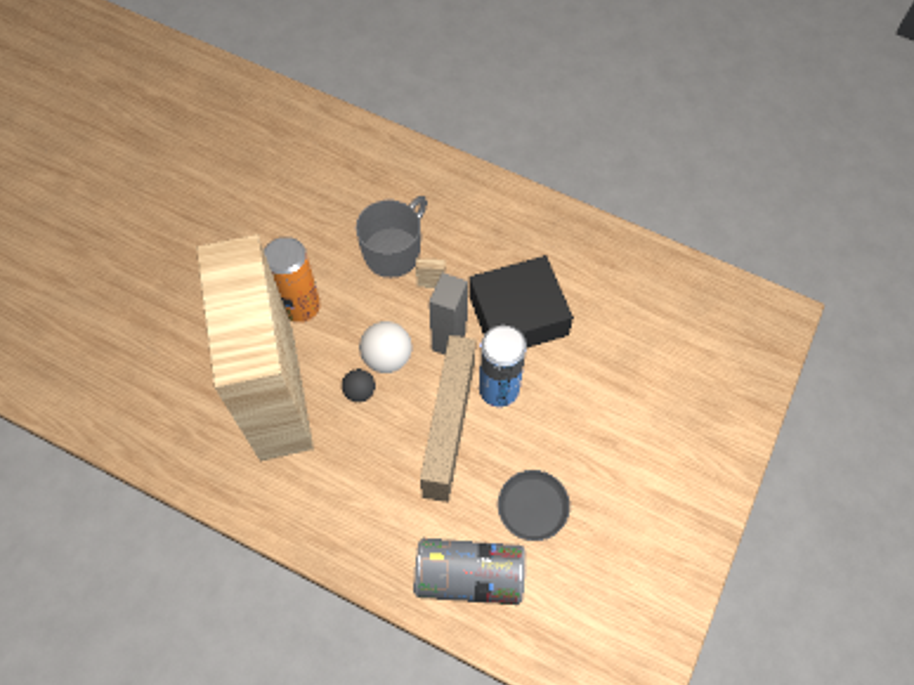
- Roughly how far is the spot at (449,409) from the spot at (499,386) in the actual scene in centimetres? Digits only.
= 6.8
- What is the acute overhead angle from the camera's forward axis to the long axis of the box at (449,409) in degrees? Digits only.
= 10
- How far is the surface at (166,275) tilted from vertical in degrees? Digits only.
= 90
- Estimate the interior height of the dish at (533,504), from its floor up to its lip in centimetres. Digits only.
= 1.1
